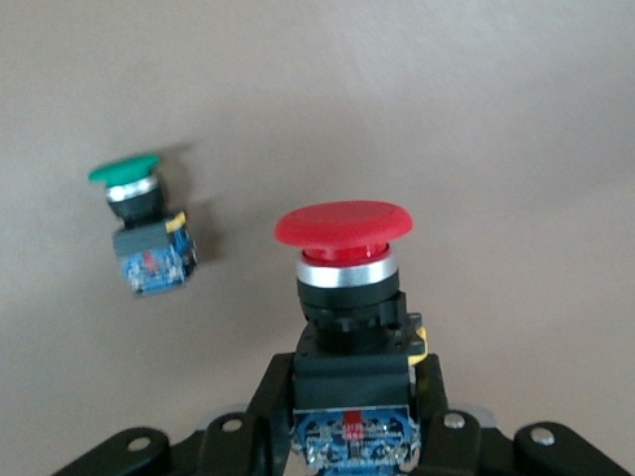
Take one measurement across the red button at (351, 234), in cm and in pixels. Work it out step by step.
Real size ≈ 3.6 cm
Edge pixels: (275, 234), (404, 234)
Apparent size = 404 - 275 = 129 px
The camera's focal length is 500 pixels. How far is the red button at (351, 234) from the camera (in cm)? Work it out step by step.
Distance = focal length · real size / apparent size = 500 · 3.6 / 129 = 14.0 cm
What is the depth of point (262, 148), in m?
0.31
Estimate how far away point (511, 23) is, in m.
0.30
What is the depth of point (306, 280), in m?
0.14
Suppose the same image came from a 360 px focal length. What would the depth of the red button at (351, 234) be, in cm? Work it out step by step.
Distance = focal length · real size / apparent size = 360 · 3.6 / 129 = 10.0 cm
